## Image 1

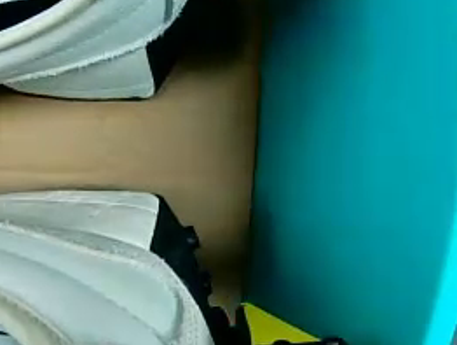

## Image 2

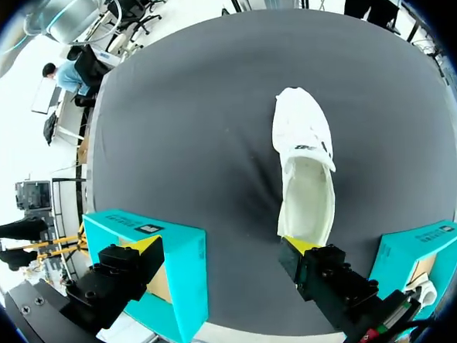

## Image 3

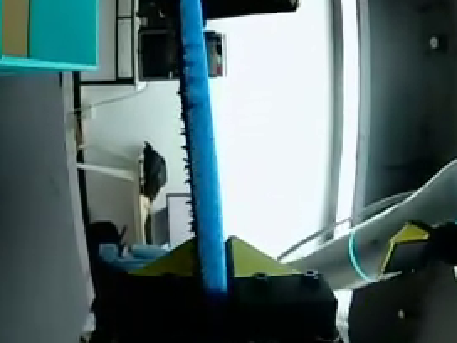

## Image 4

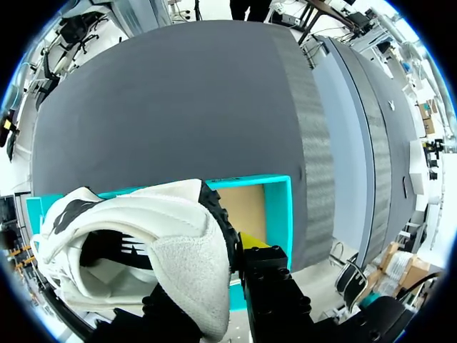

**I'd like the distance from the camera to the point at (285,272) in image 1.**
14.4 centimetres

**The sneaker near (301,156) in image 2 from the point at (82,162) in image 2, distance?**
287.2 centimetres

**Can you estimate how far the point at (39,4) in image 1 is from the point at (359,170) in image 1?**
12.3 centimetres

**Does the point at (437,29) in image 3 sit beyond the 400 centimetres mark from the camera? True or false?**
False

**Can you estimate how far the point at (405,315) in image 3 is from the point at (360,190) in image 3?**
162.3 centimetres

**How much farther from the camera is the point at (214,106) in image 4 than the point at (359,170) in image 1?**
27.5 centimetres

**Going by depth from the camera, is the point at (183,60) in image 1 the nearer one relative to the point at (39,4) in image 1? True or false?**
False

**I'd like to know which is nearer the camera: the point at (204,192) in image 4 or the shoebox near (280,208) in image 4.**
The point at (204,192) in image 4

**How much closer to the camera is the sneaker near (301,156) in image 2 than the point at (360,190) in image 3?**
297.0 centimetres

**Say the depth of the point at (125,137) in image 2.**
45.5 centimetres

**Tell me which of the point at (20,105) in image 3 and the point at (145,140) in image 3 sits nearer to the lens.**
The point at (20,105) in image 3

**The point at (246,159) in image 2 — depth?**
32.5 centimetres

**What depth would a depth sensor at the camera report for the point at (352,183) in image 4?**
58.1 centimetres

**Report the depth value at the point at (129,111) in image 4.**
35.4 centimetres

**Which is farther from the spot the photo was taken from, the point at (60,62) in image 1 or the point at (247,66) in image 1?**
The point at (247,66) in image 1

